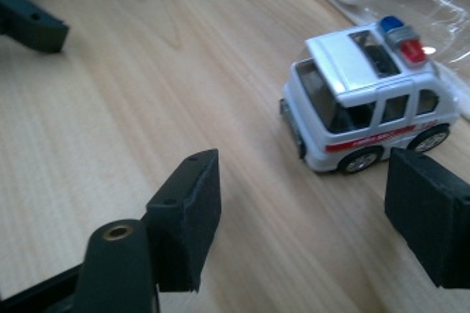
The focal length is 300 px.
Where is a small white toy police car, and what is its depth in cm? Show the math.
Location: (368, 103)
Endpoints: (287, 119), (438, 73)
Size in the image = √((438 - 287)² + (119 - 73)²) = 158 px
Physical size ≈ 5.4 cm
Depth = focal length × physical size / size in the image = 300 × 5.4 / 158 = 10.3 cm
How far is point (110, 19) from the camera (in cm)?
16.2
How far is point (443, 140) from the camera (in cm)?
11.6
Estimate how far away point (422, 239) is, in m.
0.07
